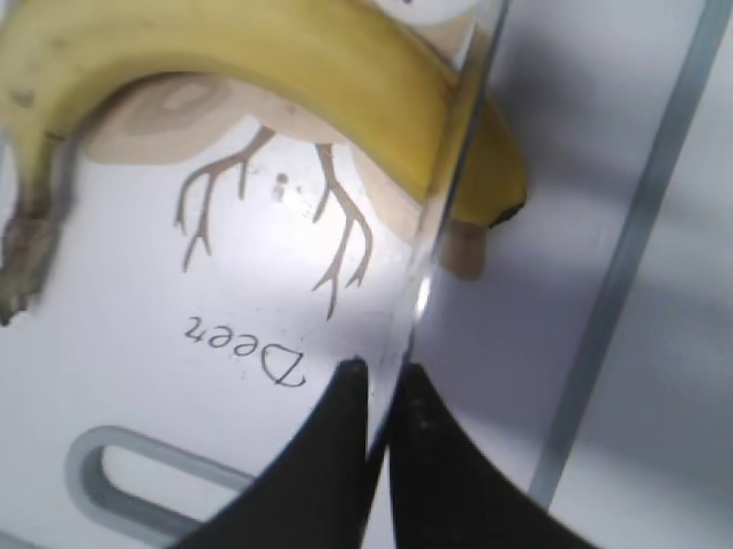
> The banana seen at <285, 62> — depth in centimetres?
About 15.4 cm.
> How far do you reckon the banana seen at <285, 62> is from pixel <636, 370> in centimetres?
My estimate is 14.6 cm.
> please estimate depth for pixel <571, 317>
Measure in centimetres.
It's 18.4 cm away.
> Compare the depth of pixel <712, 401> and pixel <42, 420>; which is closer to the camera?
Pixel <712, 401> is nearer the lens.
> What's the z-distance of pixel <636, 370> from the camera in centimetres?
Looks like 18.7 cm.
> how far apart pixel <194, 149> and pixel <563, 52>
Measure in centimetres.
~12.2 cm
> Which one is deeper in the image, pixel <563, 52> or pixel <235, 351>?
Pixel <235, 351> sits farther back.
> How far is pixel <194, 149> from where the picture was taken in centimetres?
Maybe 19.0 cm.
